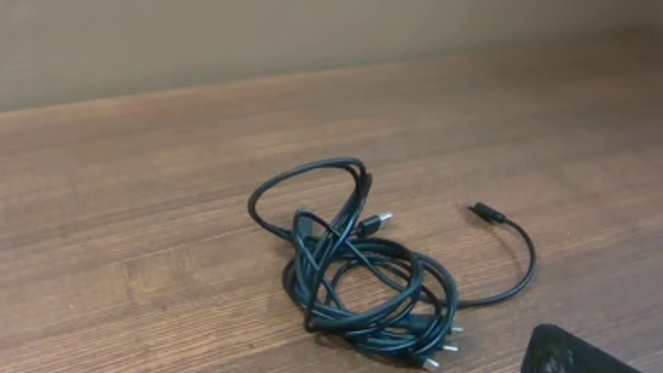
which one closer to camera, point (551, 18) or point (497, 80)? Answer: point (497, 80)
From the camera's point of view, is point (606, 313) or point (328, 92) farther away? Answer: point (328, 92)
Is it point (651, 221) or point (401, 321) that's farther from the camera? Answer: point (651, 221)
